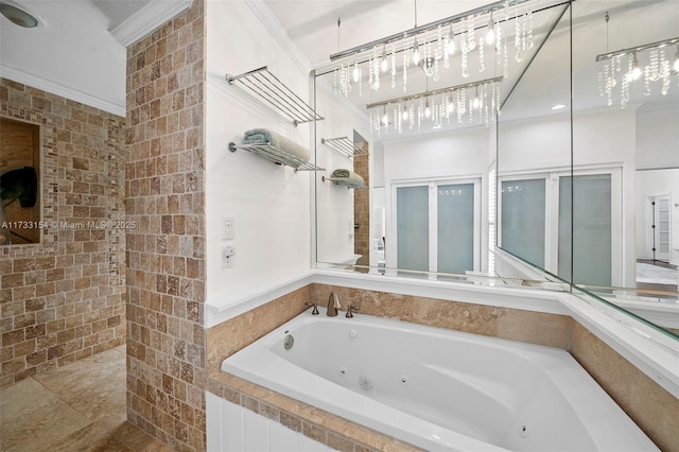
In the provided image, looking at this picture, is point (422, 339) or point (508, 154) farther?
point (508, 154)

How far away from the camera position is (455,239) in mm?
1967

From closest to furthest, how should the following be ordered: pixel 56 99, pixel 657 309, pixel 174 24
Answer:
pixel 657 309 < pixel 174 24 < pixel 56 99

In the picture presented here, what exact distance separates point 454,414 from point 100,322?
316cm

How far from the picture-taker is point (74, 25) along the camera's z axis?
1.46 metres

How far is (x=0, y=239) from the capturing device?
1830 mm

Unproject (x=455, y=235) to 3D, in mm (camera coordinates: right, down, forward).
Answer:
(953, 74, 1978)

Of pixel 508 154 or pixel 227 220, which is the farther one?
pixel 508 154

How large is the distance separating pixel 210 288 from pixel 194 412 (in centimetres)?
66

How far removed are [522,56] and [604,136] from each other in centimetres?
87

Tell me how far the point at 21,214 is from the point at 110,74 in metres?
1.35

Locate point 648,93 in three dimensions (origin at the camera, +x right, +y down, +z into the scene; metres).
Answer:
(1.21, -0.52, 0.95)

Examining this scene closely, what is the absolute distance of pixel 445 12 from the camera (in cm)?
141

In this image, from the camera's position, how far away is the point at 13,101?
189 cm

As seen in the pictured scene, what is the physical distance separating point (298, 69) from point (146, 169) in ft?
4.18

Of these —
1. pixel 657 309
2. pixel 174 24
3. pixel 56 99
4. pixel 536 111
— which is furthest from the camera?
pixel 56 99

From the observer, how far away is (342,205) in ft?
7.10

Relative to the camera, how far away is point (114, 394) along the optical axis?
181 cm

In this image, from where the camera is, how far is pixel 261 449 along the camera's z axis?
3.28 ft

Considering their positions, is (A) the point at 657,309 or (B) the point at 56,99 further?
(B) the point at 56,99

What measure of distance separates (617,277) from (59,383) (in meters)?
3.71

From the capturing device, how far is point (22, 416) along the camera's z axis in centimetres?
159

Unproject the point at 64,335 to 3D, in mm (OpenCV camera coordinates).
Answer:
(-2436, 972, 2133)
